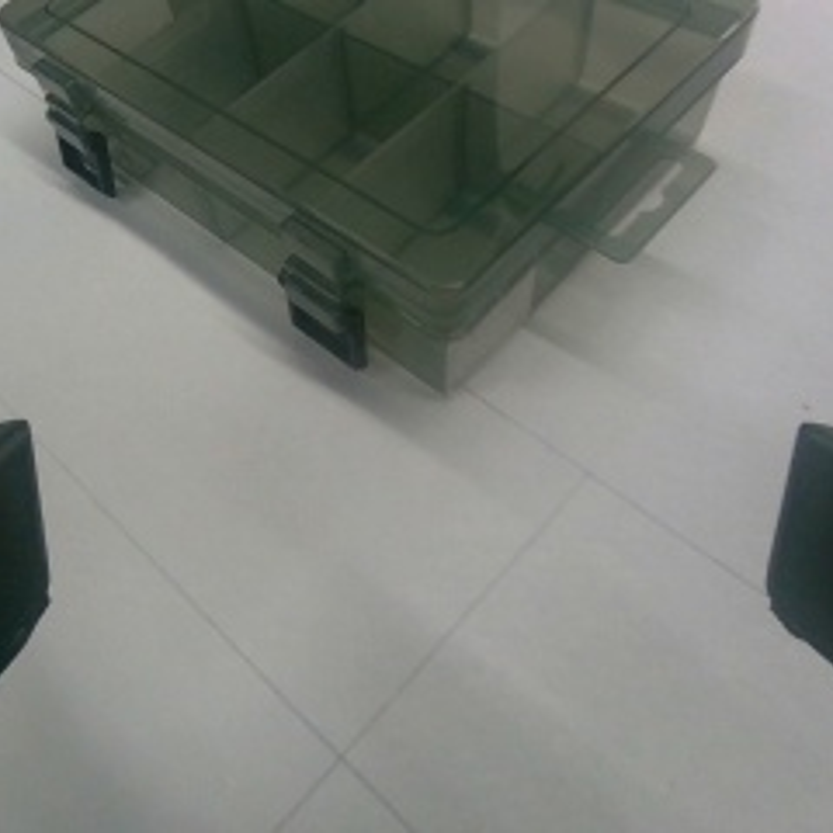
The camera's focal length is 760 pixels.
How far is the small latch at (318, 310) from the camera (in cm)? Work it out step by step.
Real span ≈ 3.4 cm
Edge pixels: (279, 274), (366, 354)
Apparent span = √((366 − 279)² + (354 − 274)²) = 118 px
Distance from the camera = focal length × real span / apparent span = 760 × 3.4 / 118 = 21.9 cm
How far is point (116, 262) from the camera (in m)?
0.26
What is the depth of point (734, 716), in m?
0.16
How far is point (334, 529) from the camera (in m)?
0.20
